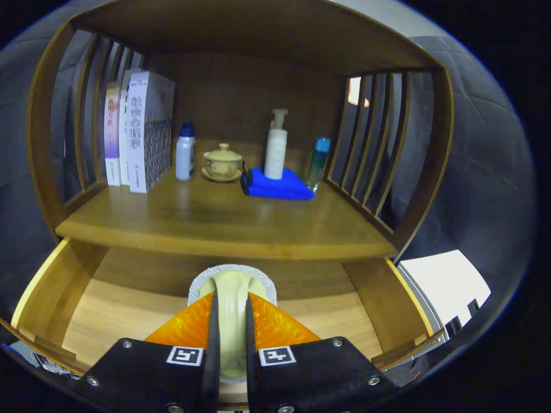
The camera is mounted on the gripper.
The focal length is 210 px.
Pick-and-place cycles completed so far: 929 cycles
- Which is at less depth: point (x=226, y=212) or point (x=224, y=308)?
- point (x=224, y=308)
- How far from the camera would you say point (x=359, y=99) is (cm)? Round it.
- 40 centimetres
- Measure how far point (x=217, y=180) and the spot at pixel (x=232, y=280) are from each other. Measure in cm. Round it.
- 31 centimetres
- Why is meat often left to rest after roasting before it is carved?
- Resting helps the meat keep more of its juices when it is cut.
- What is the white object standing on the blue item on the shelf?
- It is a white bottle with a pump top.
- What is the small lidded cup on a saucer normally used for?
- It is normally used for brewing or drinking tea.
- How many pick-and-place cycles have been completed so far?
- So far, 929 cycles have been completed.
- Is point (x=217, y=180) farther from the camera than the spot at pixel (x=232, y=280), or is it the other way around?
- point (x=217, y=180)
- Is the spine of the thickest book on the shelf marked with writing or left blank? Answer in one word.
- Writing
